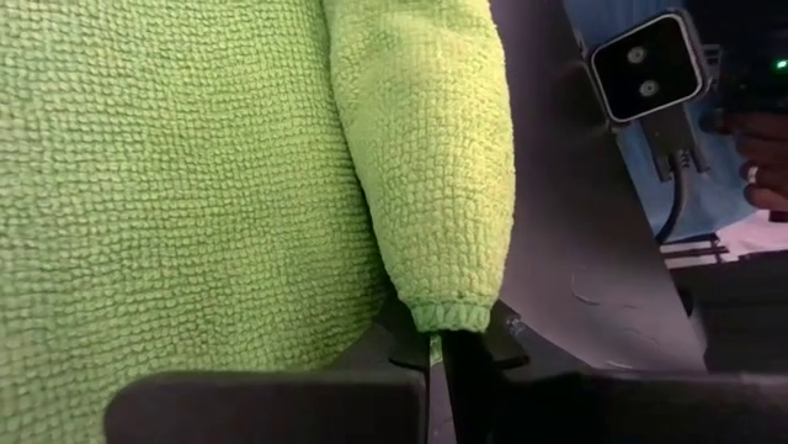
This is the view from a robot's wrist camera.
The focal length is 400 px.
How far to the side of the end effector does the green cloth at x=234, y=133 lie?
Answer: Left 2.0 inches
What is the distance between the camera and the green cloth?
Answer: Approximately 3.9 inches
wrist camera vertical offset from the gripper axis to the green cloth
Answer: Up 1.7 inches
